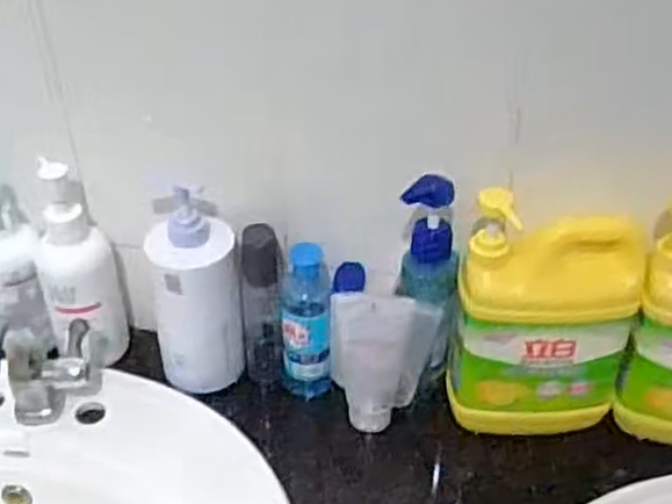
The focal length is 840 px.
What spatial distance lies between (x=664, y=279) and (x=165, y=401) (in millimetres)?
457

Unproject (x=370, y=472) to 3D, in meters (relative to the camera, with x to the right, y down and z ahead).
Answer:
(0.036, 0.226, 0.863)

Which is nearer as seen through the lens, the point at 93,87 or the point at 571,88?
the point at 571,88

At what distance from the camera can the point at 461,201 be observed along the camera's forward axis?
733mm

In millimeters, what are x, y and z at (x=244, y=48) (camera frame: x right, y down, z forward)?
(-91, -202, 828)

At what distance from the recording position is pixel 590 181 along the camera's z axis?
69.6 centimetres

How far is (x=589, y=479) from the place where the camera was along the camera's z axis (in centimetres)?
86.9

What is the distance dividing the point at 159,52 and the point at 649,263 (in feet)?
1.686

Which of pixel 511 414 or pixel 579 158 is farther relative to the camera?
pixel 511 414

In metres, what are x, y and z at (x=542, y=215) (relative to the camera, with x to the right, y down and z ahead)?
(0.173, -0.031, 0.707)

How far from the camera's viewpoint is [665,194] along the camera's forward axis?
0.685 metres

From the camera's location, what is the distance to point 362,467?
0.860 metres

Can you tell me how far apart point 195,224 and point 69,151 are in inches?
9.23

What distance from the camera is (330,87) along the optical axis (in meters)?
0.790

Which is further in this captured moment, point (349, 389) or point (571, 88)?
point (349, 389)

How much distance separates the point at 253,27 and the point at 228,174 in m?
0.148

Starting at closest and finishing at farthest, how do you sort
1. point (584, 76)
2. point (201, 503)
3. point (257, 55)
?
point (584, 76)
point (201, 503)
point (257, 55)

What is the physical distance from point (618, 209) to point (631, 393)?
17.3 centimetres

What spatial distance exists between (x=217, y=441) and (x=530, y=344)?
295 millimetres

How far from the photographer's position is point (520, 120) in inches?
27.11

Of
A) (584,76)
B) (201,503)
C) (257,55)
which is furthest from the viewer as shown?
(257,55)

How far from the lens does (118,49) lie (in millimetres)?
862

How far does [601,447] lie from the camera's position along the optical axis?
0.866 m
